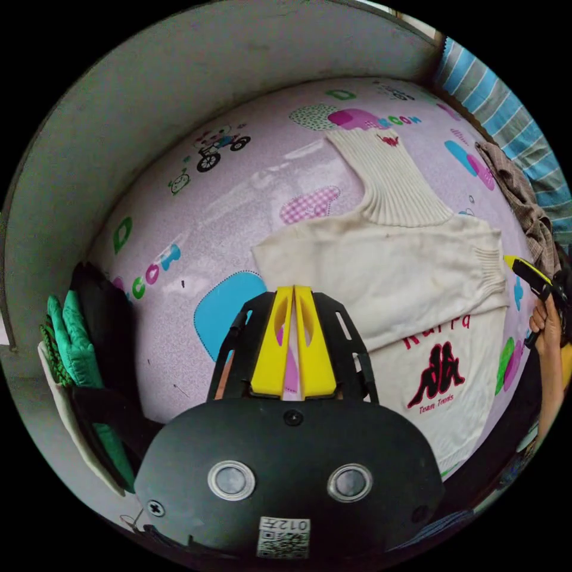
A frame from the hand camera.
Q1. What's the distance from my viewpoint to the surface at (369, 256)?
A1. About 176 millimeters.

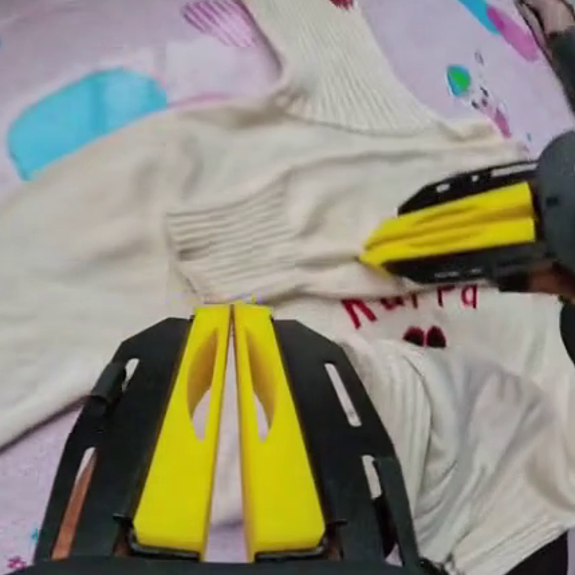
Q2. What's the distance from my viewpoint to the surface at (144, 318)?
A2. About 210 millimeters.

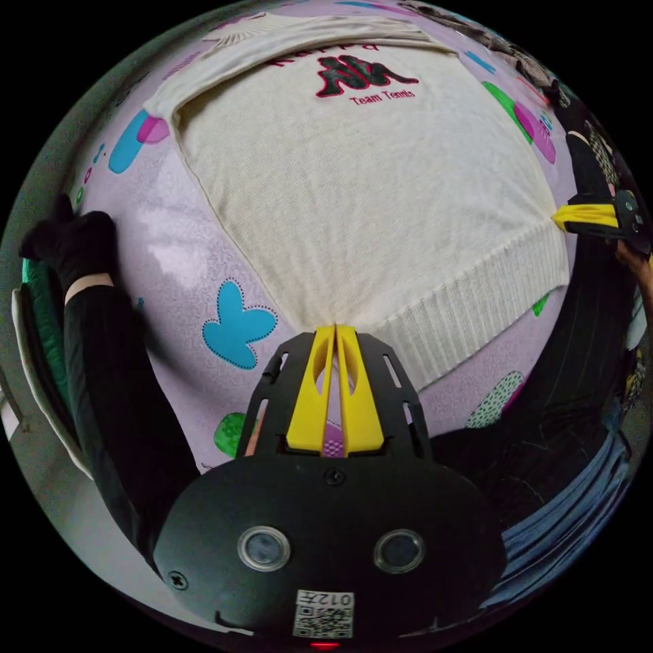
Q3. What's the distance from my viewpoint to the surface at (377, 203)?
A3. About 113 millimeters.

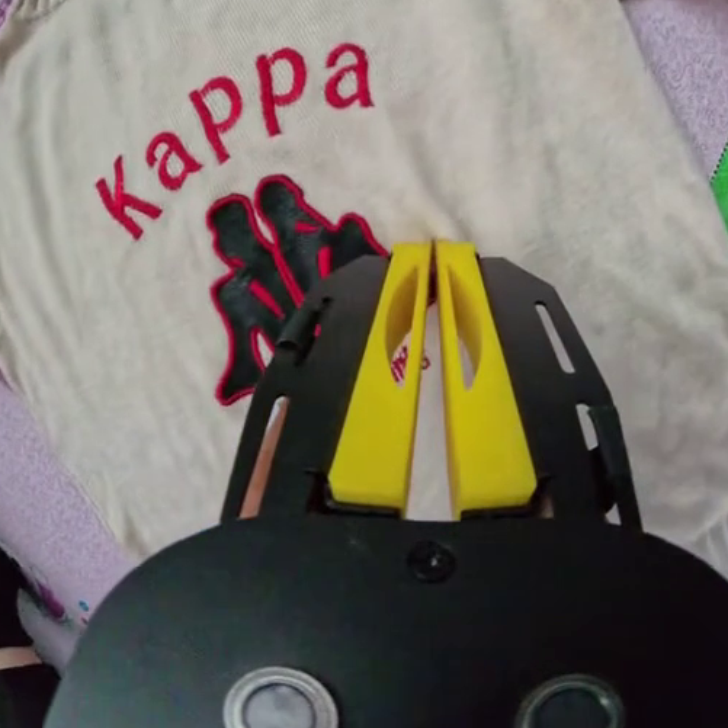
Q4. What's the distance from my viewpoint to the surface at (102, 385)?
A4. About 191 millimeters.

